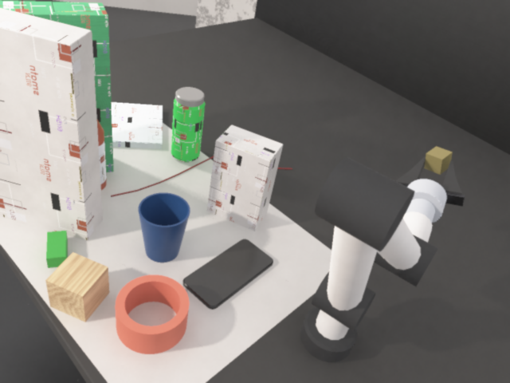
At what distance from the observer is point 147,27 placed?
3.158 m

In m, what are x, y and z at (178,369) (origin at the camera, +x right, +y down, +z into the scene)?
(-0.103, 0.240, 0.641)

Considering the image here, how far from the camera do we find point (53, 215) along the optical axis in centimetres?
76.8

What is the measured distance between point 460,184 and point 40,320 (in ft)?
3.973

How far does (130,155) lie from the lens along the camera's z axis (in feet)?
3.237

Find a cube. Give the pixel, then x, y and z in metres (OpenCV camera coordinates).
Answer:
(437, 159), at (0.315, -0.054, 0.815)

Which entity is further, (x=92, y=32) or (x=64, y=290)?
(x=92, y=32)

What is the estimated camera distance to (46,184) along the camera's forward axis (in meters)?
0.729

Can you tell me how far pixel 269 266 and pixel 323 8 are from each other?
102.7 centimetres

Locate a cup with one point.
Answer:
[163, 214]

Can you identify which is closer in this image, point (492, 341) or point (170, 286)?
point (170, 286)

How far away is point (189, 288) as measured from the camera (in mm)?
739

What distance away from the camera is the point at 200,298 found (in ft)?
2.387

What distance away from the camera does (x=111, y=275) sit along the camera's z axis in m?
0.742

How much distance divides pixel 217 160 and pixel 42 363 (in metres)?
0.871

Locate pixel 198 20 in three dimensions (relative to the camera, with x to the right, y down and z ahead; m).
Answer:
(-0.317, -0.951, 2.629)

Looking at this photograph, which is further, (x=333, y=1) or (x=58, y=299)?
(x=333, y=1)

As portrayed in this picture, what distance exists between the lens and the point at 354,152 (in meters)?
1.138

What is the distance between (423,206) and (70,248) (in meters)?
0.561
